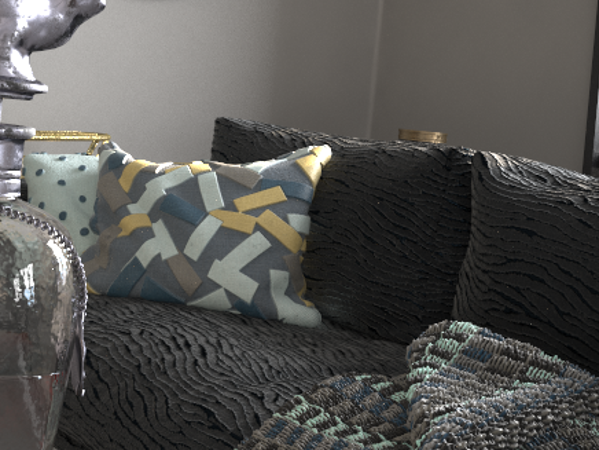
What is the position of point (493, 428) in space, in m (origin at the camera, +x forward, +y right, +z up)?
(1.50, 0.22, -0.23)

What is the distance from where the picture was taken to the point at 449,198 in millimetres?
2335

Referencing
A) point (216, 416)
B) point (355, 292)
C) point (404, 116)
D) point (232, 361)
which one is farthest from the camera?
point (404, 116)

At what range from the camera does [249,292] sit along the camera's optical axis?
7.84 ft

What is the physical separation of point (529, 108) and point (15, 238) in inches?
120

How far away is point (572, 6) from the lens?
3.48 m

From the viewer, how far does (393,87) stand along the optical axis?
4.08m

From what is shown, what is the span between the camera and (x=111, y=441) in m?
1.95

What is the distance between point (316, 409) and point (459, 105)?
2265 mm

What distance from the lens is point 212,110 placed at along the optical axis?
3808 millimetres

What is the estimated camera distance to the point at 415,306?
7.70ft

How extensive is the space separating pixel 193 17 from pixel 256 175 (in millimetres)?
1373

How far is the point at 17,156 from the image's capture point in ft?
2.40

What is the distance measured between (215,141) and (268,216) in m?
0.54

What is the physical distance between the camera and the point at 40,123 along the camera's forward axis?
3470 millimetres

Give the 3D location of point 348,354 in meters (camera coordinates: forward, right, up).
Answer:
(2.17, 0.08, -0.22)

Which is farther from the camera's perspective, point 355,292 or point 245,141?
point 245,141

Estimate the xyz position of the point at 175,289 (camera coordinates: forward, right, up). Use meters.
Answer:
(2.42, -0.25, -0.13)

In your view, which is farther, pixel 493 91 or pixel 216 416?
pixel 493 91

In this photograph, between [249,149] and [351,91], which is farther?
[351,91]

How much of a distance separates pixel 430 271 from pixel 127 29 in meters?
1.60

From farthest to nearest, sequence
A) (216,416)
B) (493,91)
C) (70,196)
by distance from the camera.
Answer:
(493,91) > (70,196) > (216,416)

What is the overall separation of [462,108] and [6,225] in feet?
10.5
